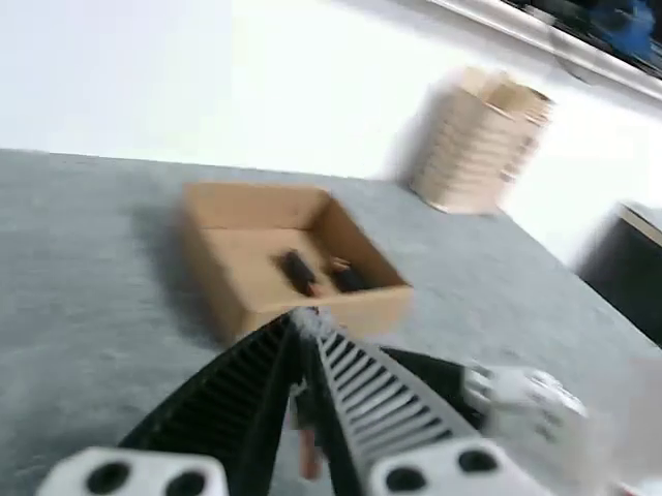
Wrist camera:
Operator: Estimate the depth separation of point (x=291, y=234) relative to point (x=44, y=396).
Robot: Roughly 212 millimeters farther from the camera.
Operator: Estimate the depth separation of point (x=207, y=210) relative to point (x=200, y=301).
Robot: Roughly 61 millimeters farther from the camera.
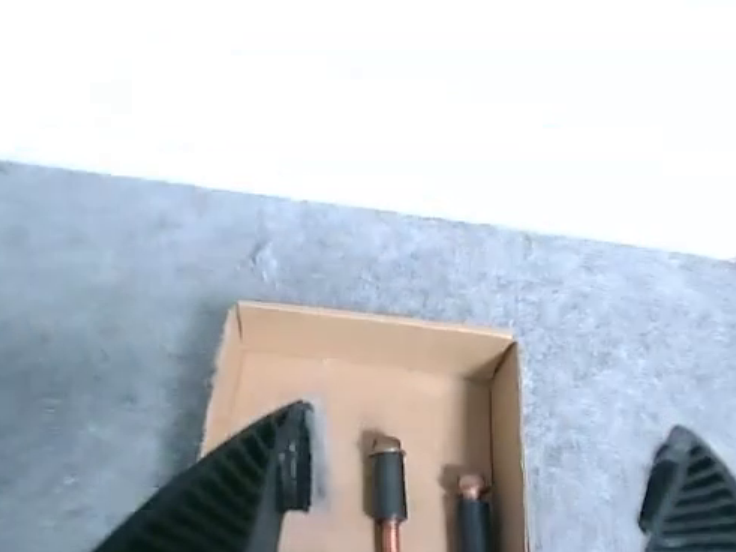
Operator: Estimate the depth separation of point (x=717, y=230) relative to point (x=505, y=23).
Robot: Roughly 111 millimeters farther from the camera.
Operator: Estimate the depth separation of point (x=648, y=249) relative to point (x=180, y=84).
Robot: Roughly 72 millimeters farther from the camera.
